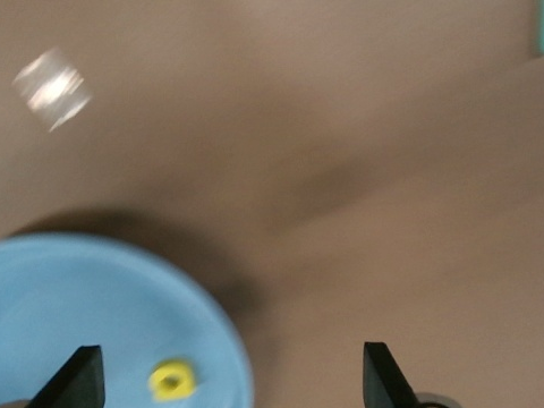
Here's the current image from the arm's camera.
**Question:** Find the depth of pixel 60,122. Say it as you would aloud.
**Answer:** Two hundred eighteen millimetres.

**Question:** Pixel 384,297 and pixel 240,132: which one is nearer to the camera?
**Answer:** Pixel 240,132.

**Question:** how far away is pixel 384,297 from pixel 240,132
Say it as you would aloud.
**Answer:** One hundred twenty-seven millimetres.

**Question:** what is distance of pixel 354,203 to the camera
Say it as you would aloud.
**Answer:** Two hundred thirty-seven millimetres.

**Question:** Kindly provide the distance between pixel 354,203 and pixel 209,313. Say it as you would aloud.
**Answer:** Ninety-seven millimetres.

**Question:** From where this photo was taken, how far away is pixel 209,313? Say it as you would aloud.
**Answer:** Two hundred thirty-five millimetres.

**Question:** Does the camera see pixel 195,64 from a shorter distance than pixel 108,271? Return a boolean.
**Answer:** True

